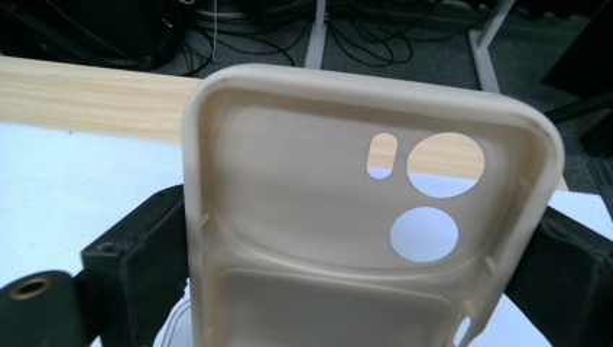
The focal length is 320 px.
The spot at pixel (463,166) further away than the spot at pixel (505,195)? Write 1 for yes and 0 for no. 1
The beige phone case at (326,217) is how far from the camera? (Unit: centimetres) 7.9 centimetres.
Would you say the spot at pixel (343,39) lies more than 200 centimetres from where the camera is? Write 1 for yes and 0 for no. 0
If I'm looking through this camera, how far away is the spot at pixel (415,51)? (Unit: centimetres) 133.1 centimetres.
The spot at pixel (485,35) nearer to the lens than the spot at pixel (23,175)? Write 1 for yes and 0 for no. 0
The beige phone case at (326,217) and the spot at pixel (463,166): distance? (Unit: centimetres) 23.1 centimetres.
Can you tell if the spot at pixel (454,60) is more than 60 centimetres away from the camera? Write 1 for yes and 0 for no. 1
